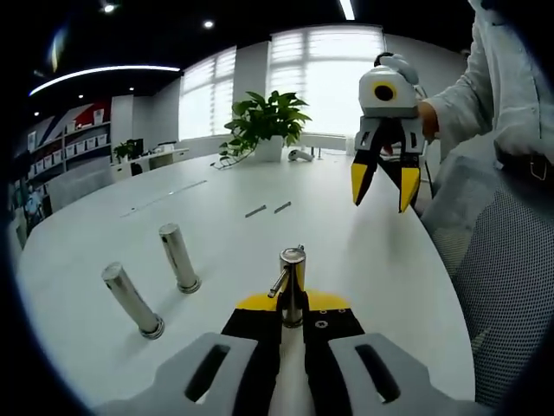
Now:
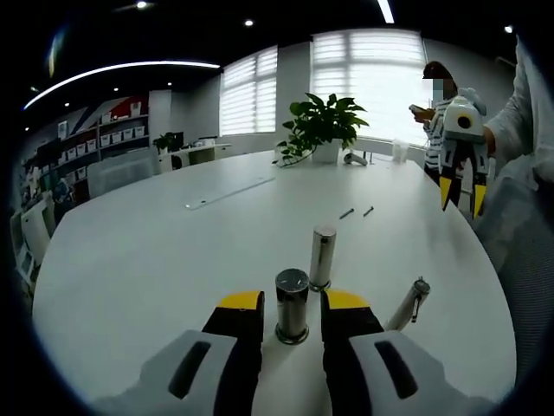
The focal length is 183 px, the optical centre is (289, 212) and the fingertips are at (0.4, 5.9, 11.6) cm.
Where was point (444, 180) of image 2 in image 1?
[357, 166]
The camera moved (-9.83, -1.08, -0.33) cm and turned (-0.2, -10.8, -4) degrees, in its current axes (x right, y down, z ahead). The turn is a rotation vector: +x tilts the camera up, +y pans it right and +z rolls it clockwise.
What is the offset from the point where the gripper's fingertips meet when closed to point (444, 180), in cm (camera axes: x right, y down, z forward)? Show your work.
Match in image 1: (357, 166)
Lens distortion: too large to triangulate
Depth ~ 20.0 cm
Right of the camera ~ 23.5 cm
Down from the camera ~ -4.7 cm
From the fingertips = (right, down, depth) - fingertips = (23.5, -4.7, 20.0) - (0.4, 5.9, 11.6) = (23.1, -10.6, 8.4) cm
Between the fingers? no
